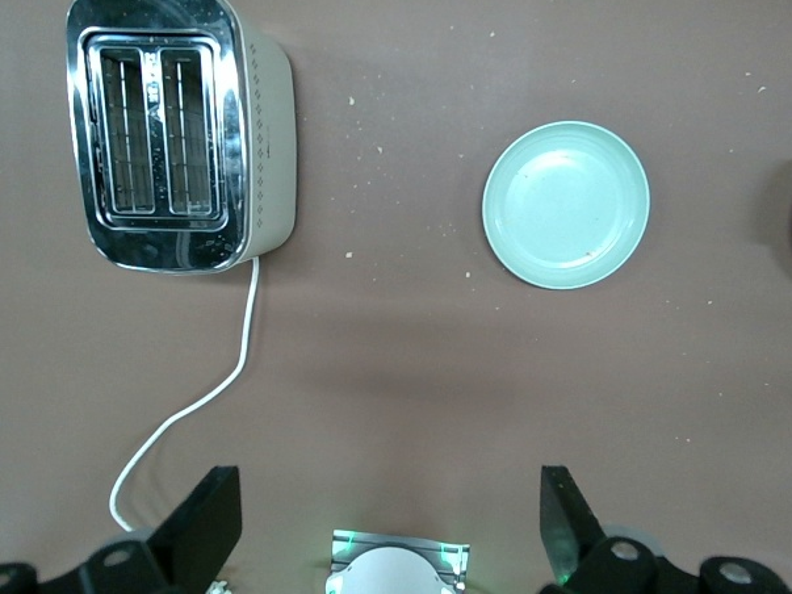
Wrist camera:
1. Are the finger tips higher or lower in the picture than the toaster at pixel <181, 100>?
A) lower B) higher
A)
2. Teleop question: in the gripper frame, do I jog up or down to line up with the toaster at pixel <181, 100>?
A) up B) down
A)
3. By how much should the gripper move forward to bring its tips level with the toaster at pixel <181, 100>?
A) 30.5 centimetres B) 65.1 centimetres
A)
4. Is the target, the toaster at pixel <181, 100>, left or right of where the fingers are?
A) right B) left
B)
